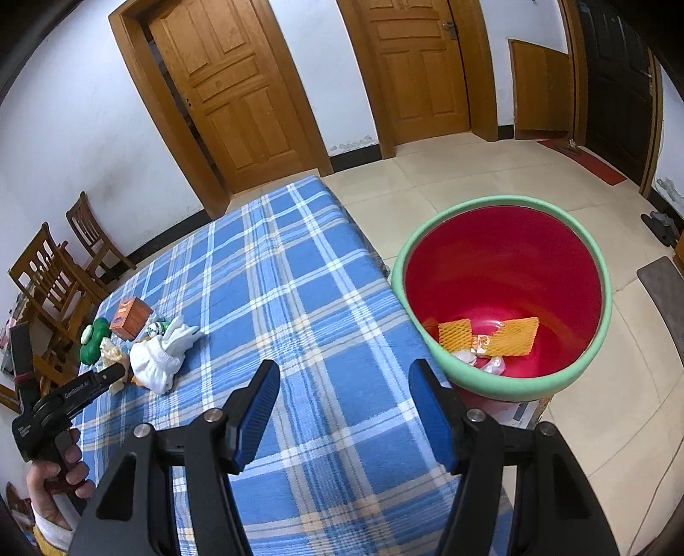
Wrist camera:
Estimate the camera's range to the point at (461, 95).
~146.3 centimetres.

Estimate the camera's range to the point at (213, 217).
~178.0 centimetres.

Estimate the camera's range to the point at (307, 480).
~13.6 centimetres.

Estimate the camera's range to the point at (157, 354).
~19.6 centimetres.

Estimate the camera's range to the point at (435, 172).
~137.9 centimetres.

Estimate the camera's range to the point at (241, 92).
~131.3 centimetres.

